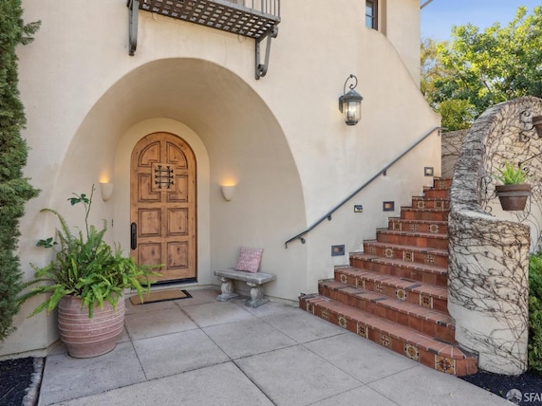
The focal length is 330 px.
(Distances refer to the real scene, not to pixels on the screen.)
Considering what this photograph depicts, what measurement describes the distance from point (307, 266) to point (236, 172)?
1712 mm

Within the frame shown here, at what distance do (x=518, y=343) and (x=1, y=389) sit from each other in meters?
3.75

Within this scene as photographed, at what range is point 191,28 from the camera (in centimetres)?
336

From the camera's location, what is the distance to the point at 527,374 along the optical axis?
251 centimetres

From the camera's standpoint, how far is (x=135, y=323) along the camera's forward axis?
11.7 ft

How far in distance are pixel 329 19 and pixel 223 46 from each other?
1.66m

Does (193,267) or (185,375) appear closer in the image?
(185,375)

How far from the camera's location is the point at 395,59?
5057 millimetres

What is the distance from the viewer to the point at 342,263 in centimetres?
434

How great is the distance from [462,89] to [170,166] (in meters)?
7.27

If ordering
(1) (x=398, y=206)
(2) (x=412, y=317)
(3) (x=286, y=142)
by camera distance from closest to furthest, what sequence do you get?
(2) (x=412, y=317)
(3) (x=286, y=142)
(1) (x=398, y=206)

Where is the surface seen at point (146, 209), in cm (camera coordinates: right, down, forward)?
(-185, 9, 490)

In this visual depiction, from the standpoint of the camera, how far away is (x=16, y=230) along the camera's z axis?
2432mm

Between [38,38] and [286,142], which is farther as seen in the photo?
[286,142]

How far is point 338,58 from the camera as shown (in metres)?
4.39

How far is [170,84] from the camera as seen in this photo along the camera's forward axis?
385 centimetres

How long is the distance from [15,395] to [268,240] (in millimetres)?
2905

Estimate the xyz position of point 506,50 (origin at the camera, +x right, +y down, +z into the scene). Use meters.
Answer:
(5.46, -3.54, 7.77)

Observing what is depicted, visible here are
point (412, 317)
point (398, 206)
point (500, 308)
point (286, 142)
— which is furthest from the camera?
point (398, 206)

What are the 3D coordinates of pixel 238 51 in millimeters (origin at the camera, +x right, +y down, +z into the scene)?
(-357, -1667, 3642)

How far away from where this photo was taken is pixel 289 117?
13.1 ft

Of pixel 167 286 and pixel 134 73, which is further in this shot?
pixel 167 286

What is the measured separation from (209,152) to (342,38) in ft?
8.25
